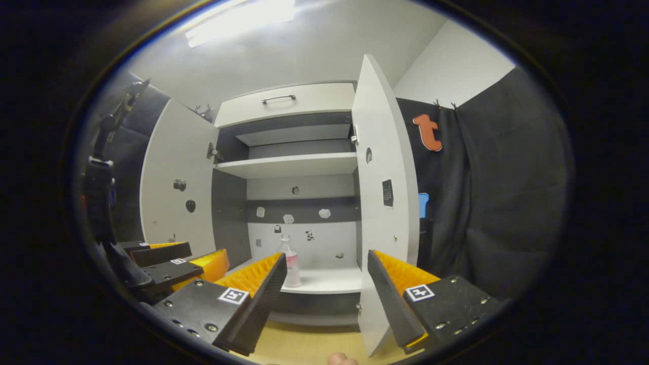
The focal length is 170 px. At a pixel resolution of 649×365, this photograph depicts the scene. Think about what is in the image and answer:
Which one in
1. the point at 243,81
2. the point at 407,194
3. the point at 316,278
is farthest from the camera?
the point at 243,81

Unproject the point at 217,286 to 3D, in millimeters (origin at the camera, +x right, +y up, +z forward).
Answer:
(-66, -70, 65)

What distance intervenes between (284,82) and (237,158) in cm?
165.5

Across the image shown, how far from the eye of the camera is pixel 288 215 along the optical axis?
28.63 inches

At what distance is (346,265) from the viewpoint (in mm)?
619

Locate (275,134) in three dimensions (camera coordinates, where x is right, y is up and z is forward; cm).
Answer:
(-20.4, 24.1, 61.2)

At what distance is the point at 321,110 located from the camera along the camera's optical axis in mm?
453

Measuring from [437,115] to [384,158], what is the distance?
972 mm

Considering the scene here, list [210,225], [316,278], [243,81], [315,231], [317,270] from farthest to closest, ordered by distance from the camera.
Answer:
[243,81] → [315,231] → [317,270] → [316,278] → [210,225]

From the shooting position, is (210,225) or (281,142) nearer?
(210,225)

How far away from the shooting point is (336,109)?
44.9 cm

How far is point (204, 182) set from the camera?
401 millimetres

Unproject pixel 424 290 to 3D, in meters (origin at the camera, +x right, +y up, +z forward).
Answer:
(0.057, -0.068, 0.061)

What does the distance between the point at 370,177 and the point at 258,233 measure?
0.635 m

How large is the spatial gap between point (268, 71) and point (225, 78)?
0.518 m

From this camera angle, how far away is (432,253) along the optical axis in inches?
26.38

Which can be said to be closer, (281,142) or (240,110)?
(240,110)

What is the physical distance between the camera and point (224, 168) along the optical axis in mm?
484

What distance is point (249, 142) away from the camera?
67.2 centimetres

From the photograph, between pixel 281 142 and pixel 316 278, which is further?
pixel 281 142

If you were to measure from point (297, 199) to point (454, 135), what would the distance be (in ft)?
3.378

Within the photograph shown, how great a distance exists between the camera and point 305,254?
2.275ft

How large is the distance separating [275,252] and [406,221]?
0.703 metres
